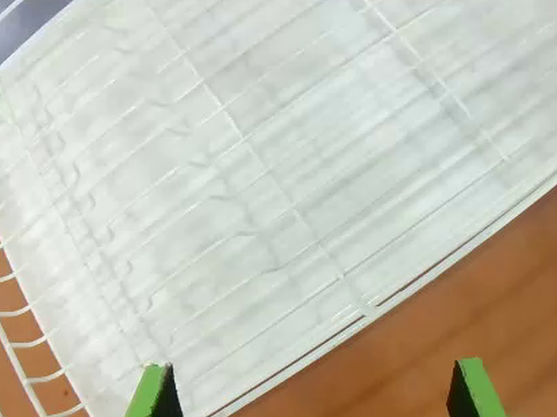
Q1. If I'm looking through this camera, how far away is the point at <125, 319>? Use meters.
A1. 0.307 meters

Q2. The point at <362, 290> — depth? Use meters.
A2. 0.281 meters

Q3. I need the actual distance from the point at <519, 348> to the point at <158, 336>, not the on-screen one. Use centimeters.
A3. 22.4 centimeters

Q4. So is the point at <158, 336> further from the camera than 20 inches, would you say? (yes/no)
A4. no

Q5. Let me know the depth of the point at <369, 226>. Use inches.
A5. 11.3 inches

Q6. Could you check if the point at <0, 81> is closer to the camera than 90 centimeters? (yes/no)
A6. yes

